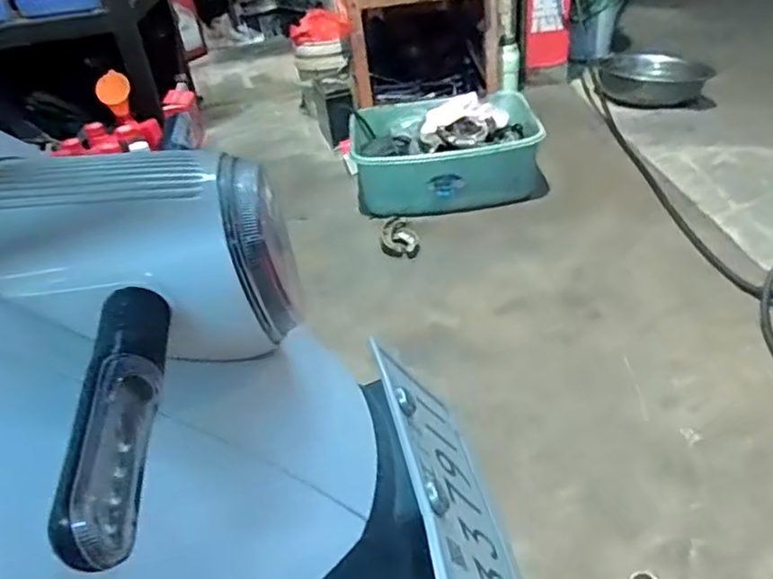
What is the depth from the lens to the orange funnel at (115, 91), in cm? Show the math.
Edge pixels: (116, 71), (116, 117)
True size across the view ≈ 11.8 cm
Size in the image = 117 - 71 = 46 px
Focal length ≈ 660 px
Distance = focal length × true size / size in the image = 660 × 11.8 / 46 = 169.3 cm
